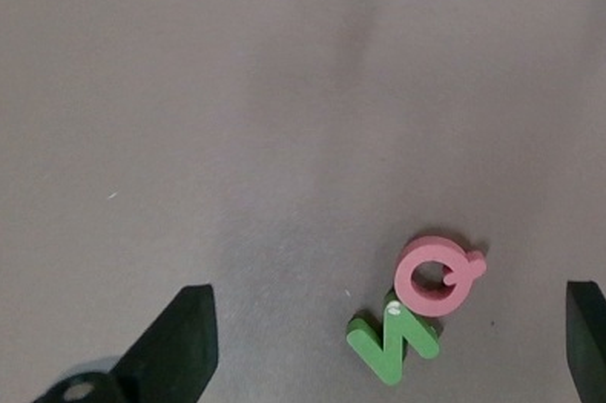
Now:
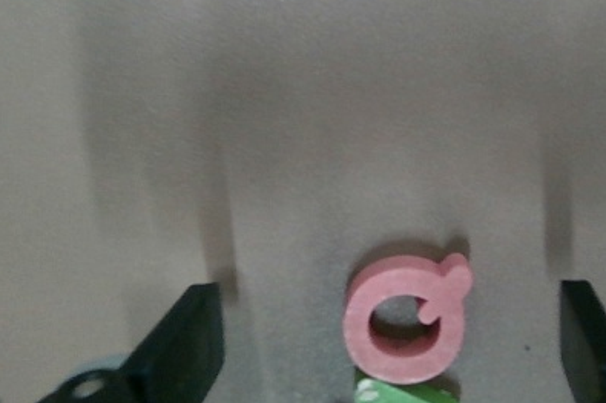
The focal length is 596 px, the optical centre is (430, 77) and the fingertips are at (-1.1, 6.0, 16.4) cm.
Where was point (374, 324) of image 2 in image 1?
[414, 272]
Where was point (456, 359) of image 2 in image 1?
[452, 311]
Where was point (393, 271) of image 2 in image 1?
[438, 246]
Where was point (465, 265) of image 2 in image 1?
[483, 259]
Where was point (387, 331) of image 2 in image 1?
[417, 279]
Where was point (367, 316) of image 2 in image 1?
[414, 266]
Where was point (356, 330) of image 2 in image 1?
[404, 271]
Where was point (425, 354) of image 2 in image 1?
[437, 302]
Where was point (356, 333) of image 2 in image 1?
[404, 273]
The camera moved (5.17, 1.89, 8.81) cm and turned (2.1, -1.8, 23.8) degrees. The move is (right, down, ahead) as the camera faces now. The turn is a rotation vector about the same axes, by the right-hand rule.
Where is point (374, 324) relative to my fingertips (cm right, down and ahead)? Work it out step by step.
Match in image 1: (414, 272)
Lens distortion: small
Corrected for the turn = (414, 272) rotated by (-2.1, 1.8, -23.8) degrees = (518, 282)
Parallax in x = 518 − 374 = 144 px
Pixels from centre = 518 − 430 = 88 px
Depth = (focal length × move right − pixels from centre × move ahead) ÷ parallax = (596 × 5.17 − 88 × 8.81) ÷ 144 = (3081.32 − 775.28) ÷ 144 = 2306.04 ÷ 144 = 16.0 cm
Right of the camera = (x − centre x) × depth ÷ focal length = (374 − 430) × 16.0 ÷ 596 = -1.5 cm
Down from the camera = (y − centre y) × depth ÷ focal length = (324 − 77) × 16.0 ÷ 596 = 6.6 cm
Offset = (right, down, depth) − fingertips = (-1.5, 6.6, 16.0) − (-1.1, 6.0, 16.4) = (-0.4, 0.6, -0.4) cm
Between the fingers? yes
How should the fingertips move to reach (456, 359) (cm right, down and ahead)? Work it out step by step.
Match in image 1: (452, 311)
Lens distortion: small
Corrected for the turn = (452, 311) rotated by (-2.1, 1.8, -23.8) degrees = (570, 304)
Parallax in x = 570 − 456 = 114 px
Pixels from centre = 570 − 430 = 140 px
Depth = (focal length × move right − pixels from centre × move ahead) ÷ parallax = (596 × 5.17 − 140 × 8.81) ÷ 114 = (3081.32 − 1233.4) ÷ 114 = 1847.92 ÷ 114 = 16.2 cm
Right of the camera = (x − centre x) × depth ÷ focal length = (456 − 430) × 16.2 ÷ 596 = 0.7 cm
Down from the camera = (y − centre y) × depth ÷ focal length = (359 − 77) × 16.2 ÷ 596 = 7.7 cm
Offset = (right, down, depth) − fingertips = (0.7, 7.7, 16.2) − (-1.1, 6.0, 16.4) = (1.8, 1.7, -0.2) cm
Between the fingers? maybe
